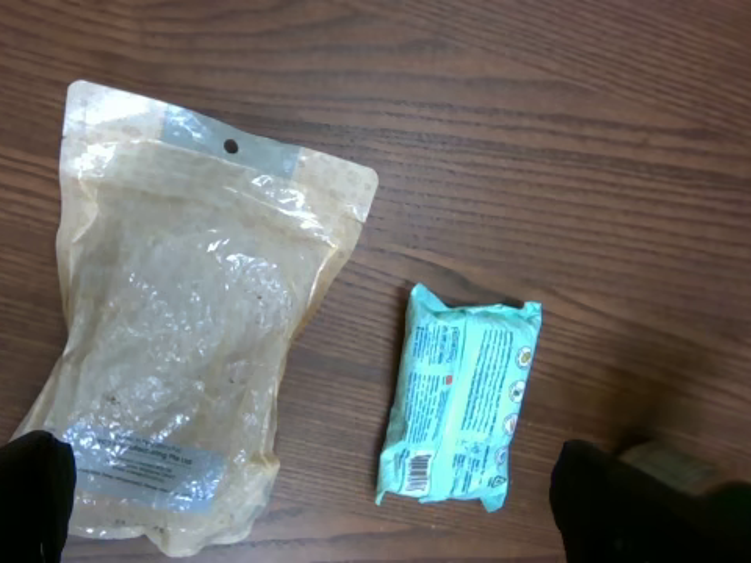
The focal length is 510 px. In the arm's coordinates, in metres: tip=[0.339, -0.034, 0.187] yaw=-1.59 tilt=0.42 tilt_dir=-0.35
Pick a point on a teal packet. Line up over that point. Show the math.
Teal packet: pixel (470, 343)
Going straight down, the gripper lands at: (258, 332)
Error right in the picture ≈ 0.114 m
Error up in the picture ≈ -0.008 m
Picture right, in the arm's axes = (cos(yaw), sin(yaw)) = (cos(-1.59), sin(-1.59)) = (-0.019, -1.000)
Picture up, in the arm's axes = (-sin(yaw), cos(yaw)) = (1.000, -0.019)
Move = error right * picture right + error up * picture up = 0.114 * (-0.019, -1.000) + (-0.008) * (1.000, -0.019) = (-0.010, -0.114) m
Target = tip + move = (0.339, -0.034) + (-0.010, -0.114) = (0.329, -0.148) m
Length of the move = sqrt((-0.010)^2 + (-0.114)^2) = 0.114 m
Lined up before the move (within 0.02 m)? 0.114 >= 0.02, so no
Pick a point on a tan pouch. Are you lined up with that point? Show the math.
Tan pouch: pixel (213, 213)
Going straight down, the gripper lands at: (258, 332)
Error right in the picture ≈ -0.022 m
Error up in the picture ≈ 0.059 m
Picture right, in the arm's axes = (cos(yaw), sin(yaw)) = (cos(-1.59), sin(-1.59)) = (-0.019, -1.000)
Picture up, in the arm's axes = (-sin(yaw), cos(yaw)) = (1.000, -0.019)
Move = error right * picture right + error up * picture up = -0.022 * (-0.019, -1.000) + 0.059 * (1.000, -0.019) = (0.059, 0.021) m
Target = tip + move = (0.339, -0.034) + (0.059, 0.021) = (0.398, -0.013) m
Length of the move = sqrt(0.059^2 + 0.021^2) = 0.063 m
Lined up (within 0.02 m)? 0.063 >= 0.02, so no
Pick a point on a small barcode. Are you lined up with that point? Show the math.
Small barcode: pixel (418, 476)
Going straight down, the gripper lands at: (258, 332)
Error right in the picture ≈ 0.091 m
Error up in the picture ≈ -0.086 m
Picture right, in the arm's axes = (cos(yaw), sin(yaw)) = (cos(-1.59), sin(-1.59)) = (-0.019, -1.000)
Picture up, in the arm's axes = (-sin(yaw), cos(yaw)) = (1.000, -0.019)
Move = error right * picture right + error up * picture up = 0.091 * (-0.019, -1.000) + (-0.086) * (1.000, -0.019) = (-0.088, -0.089) m
Target = tip + move = (0.339, -0.034) + (-0.088, -0.089) = (0.251, -0.123) m
Length of the move = sqrt((-0.088)^2 + (-0.089)^2) = 0.125 m
Lined up (within 0.02 m)? 0.125 >= 0.02, so no
